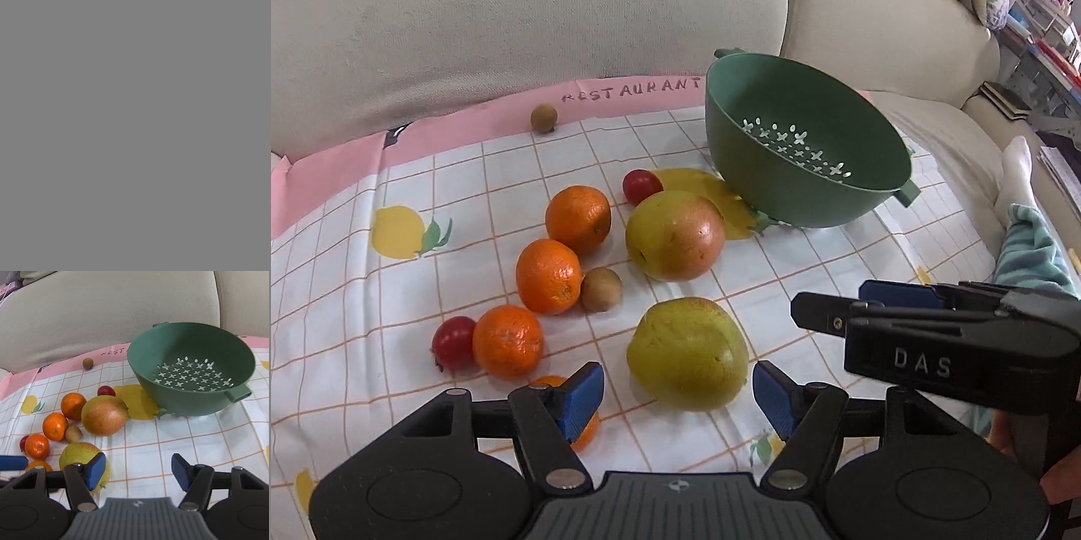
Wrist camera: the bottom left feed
[request] Find the distance between the colander at pixel column 190, row 370 and the point at column 31, row 313. Answer in a sentence.
[reply] The distance from the colander at pixel column 190, row 370 to the point at column 31, row 313 is 49.7cm.
[request] In terms of depth, which comes first from the camera: the point at column 195, row 368 or the point at column 241, row 471? Answer in a sentence.
[reply] Out of the point at column 195, row 368 and the point at column 241, row 471, closest to the camera is the point at column 241, row 471.
[request] Which one is more in the foreground, the colander at pixel column 190, row 370 or the point at column 66, row 278? Answer in a sentence.
[reply] Of the colander at pixel column 190, row 370 and the point at column 66, row 278, the one in front from the camera's view is the colander at pixel column 190, row 370.
[request] Do you think the point at column 217, row 435 or the point at column 31, row 313 is closer to the camera? Answer in a sentence.
[reply] Of the two, the point at column 217, row 435 and the point at column 31, row 313, the one nearest the camera is the point at column 217, row 435.
[request] What is the distance between the camera and the point at column 183, row 433? Answer in a sentence.
[reply] Relative to the camera, the point at column 183, row 433 sits at a depth of 24.5cm.
